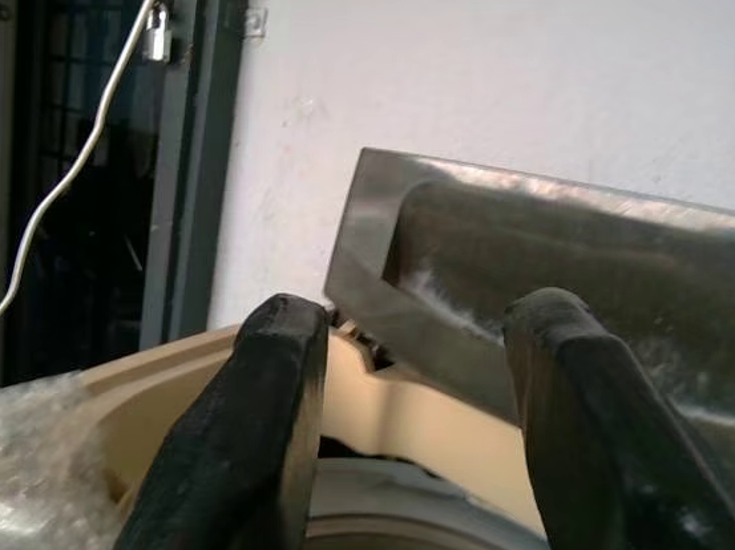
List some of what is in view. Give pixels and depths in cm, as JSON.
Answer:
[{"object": "padlock", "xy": [156, 31], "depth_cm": 70.5}]

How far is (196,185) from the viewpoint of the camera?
2.451ft

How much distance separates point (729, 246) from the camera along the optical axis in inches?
11.97

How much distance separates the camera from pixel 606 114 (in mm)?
501

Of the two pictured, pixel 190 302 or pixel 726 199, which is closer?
pixel 726 199

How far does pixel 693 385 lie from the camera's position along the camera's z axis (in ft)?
1.037

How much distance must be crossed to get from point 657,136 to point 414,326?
0.941 feet

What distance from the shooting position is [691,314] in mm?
315

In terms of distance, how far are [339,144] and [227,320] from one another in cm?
32.2

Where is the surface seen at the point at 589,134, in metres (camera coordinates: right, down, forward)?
(0.212, -0.134, 0.512)

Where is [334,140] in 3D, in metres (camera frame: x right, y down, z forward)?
(-0.041, -0.166, 0.668)

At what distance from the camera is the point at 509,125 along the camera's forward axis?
0.551 m

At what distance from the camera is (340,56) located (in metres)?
0.645

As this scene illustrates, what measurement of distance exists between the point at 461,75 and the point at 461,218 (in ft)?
0.799

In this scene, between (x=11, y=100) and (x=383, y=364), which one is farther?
(x=11, y=100)

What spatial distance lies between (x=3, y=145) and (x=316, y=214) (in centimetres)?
79.6

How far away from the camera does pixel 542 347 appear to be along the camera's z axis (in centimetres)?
8.2

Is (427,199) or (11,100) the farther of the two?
(11,100)
